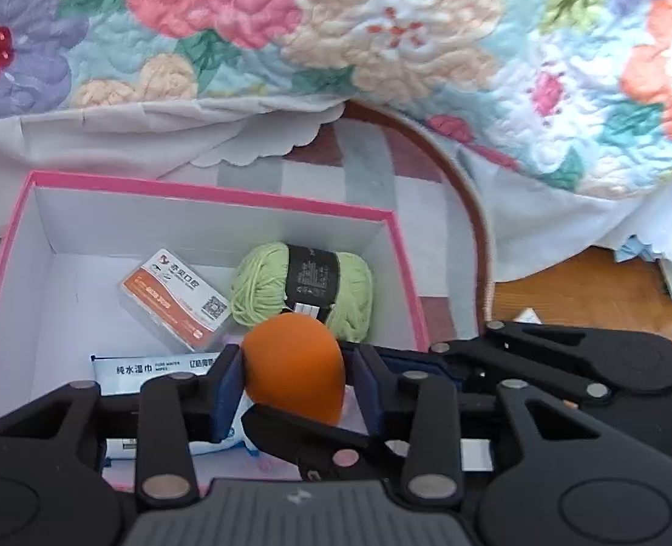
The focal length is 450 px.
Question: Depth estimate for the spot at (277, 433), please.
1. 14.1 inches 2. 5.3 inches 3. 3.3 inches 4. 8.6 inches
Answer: 2

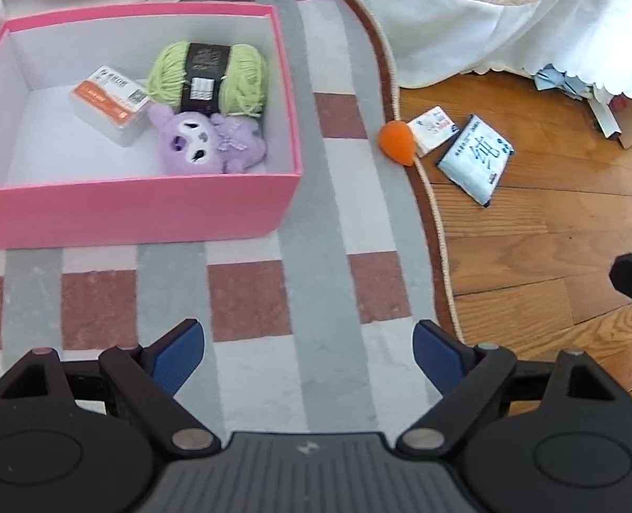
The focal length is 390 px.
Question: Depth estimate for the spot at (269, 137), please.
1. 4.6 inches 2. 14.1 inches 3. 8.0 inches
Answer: 2

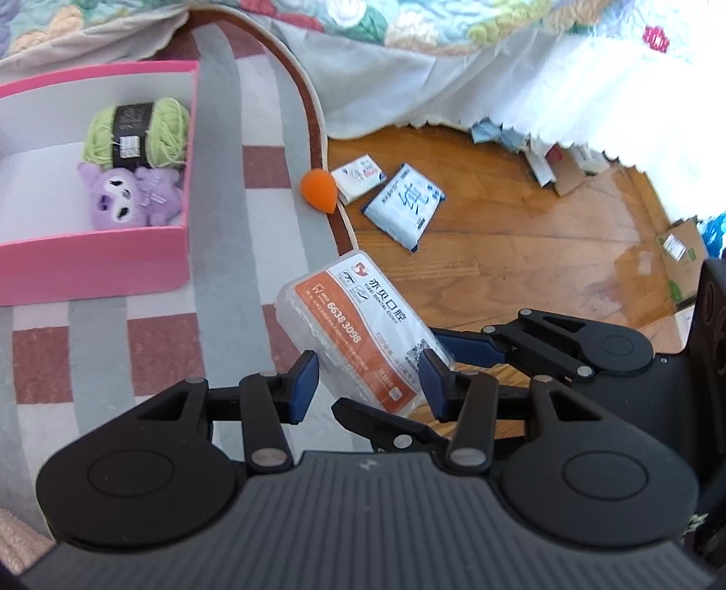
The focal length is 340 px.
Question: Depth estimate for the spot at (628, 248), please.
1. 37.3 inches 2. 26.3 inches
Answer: 1

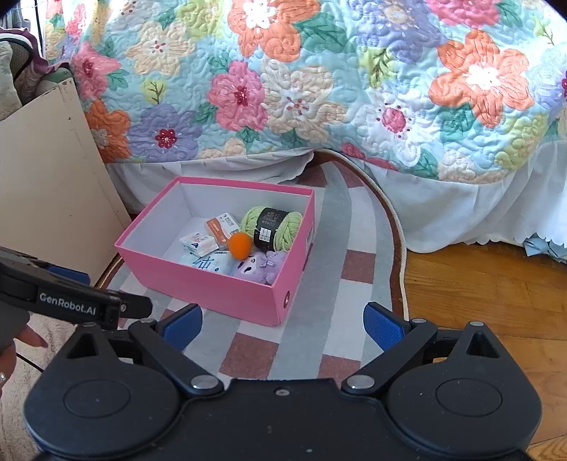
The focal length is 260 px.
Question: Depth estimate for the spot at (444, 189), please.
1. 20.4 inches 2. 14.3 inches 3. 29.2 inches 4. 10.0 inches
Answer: 2

